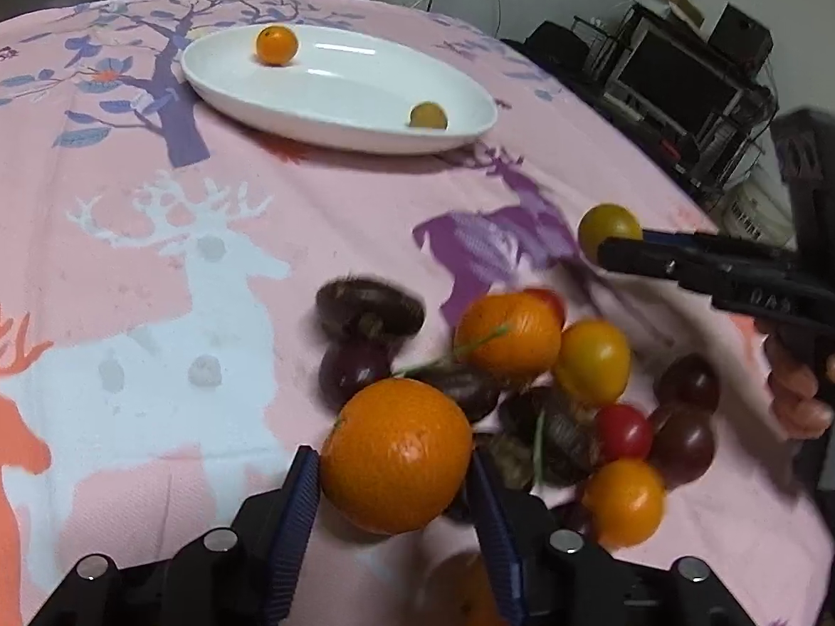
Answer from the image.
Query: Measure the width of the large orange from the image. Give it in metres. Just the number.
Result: 0.038
